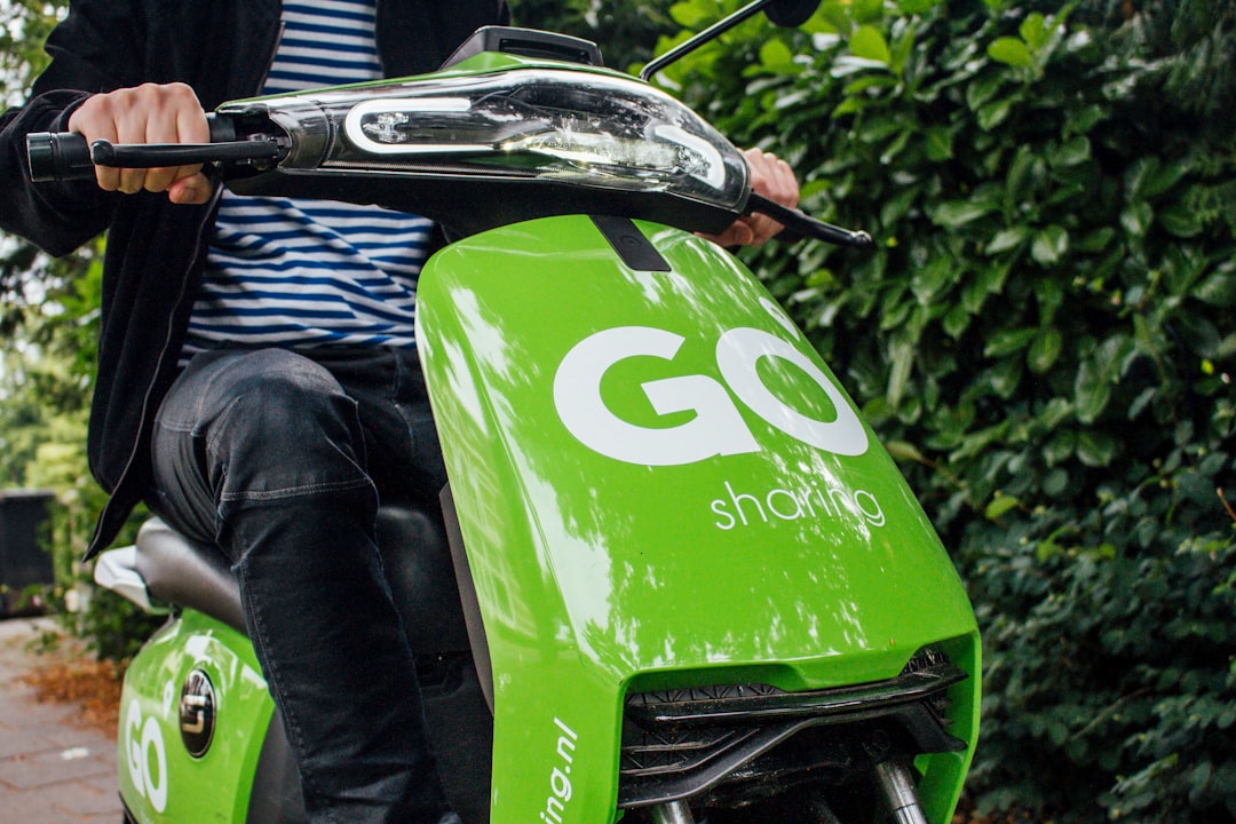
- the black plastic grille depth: 1.2 metres.
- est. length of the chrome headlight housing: 0.4 metres.
